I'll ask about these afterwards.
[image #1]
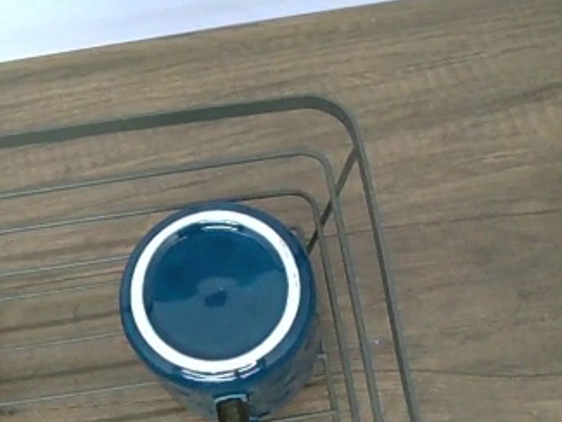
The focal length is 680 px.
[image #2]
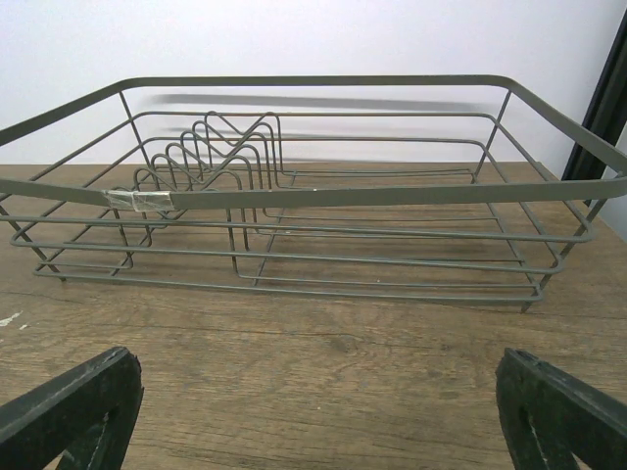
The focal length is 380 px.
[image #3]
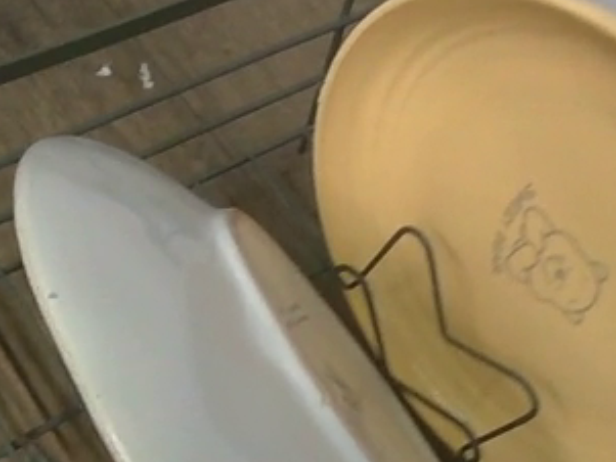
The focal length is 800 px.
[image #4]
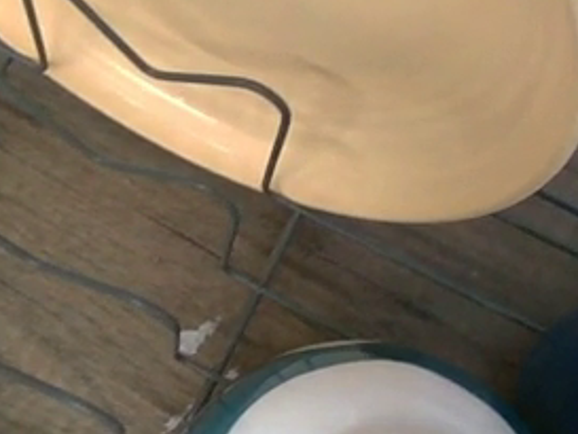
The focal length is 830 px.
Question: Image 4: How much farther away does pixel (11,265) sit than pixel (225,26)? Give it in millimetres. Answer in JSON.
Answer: {"value_mm": 42}

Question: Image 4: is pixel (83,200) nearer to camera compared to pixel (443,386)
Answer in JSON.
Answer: {"value": false}

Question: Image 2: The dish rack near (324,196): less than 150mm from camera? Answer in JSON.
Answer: {"value": false}

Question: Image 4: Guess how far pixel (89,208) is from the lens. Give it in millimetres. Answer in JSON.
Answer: {"value_mm": 278}

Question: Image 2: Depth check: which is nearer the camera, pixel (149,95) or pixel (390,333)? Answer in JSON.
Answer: {"value": "pixel (390,333)"}

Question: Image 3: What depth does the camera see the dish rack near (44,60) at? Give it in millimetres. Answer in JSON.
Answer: {"value_mm": 246}

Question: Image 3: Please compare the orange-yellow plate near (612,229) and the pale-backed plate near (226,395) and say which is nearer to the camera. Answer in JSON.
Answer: {"value": "pale-backed plate"}

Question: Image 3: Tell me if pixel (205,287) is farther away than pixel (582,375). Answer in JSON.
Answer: {"value": false}

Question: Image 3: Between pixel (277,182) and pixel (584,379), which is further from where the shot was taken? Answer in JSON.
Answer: {"value": "pixel (277,182)"}

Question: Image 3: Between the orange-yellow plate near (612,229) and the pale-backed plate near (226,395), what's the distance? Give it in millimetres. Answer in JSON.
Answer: {"value_mm": 152}

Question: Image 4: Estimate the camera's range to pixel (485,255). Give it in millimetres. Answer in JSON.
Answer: {"value_mm": 293}

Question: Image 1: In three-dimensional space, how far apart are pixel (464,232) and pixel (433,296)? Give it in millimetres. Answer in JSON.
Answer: {"value_mm": 45}

